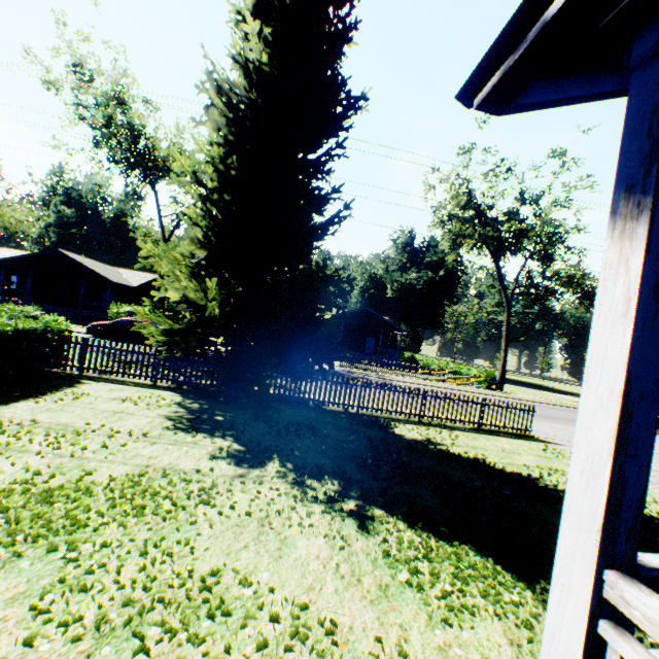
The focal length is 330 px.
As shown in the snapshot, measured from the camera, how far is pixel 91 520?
4199 millimetres

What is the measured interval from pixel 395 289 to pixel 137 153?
3769cm

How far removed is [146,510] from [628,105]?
20.2 ft

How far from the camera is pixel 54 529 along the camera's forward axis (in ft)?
12.9

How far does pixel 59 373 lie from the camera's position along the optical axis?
11234 mm

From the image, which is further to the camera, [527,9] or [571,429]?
[571,429]

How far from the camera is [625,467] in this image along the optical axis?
4.52 ft

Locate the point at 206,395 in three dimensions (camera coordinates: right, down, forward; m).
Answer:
(-4.26, 2.30, 11.40)

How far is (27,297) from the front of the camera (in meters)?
33.0

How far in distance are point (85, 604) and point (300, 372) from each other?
24.5ft

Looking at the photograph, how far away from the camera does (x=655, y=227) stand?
1385 millimetres

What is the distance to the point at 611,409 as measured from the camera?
1.41 metres

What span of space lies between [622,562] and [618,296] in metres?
1.13

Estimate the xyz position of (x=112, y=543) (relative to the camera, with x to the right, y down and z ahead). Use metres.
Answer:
(-2.54, 2.50, 3.86)

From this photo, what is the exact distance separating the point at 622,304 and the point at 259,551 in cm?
451

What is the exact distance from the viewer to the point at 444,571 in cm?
433

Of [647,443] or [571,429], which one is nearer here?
[647,443]

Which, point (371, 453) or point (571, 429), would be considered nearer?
point (371, 453)

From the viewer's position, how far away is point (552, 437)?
1413 cm

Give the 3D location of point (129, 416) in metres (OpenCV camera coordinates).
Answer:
(-4.97, 2.16, 8.18)

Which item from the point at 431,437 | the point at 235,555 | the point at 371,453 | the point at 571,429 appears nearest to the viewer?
the point at 235,555

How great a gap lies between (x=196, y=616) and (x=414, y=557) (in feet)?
9.04

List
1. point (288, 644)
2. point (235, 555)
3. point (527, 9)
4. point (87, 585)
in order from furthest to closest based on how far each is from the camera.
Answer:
point (235, 555), point (87, 585), point (288, 644), point (527, 9)
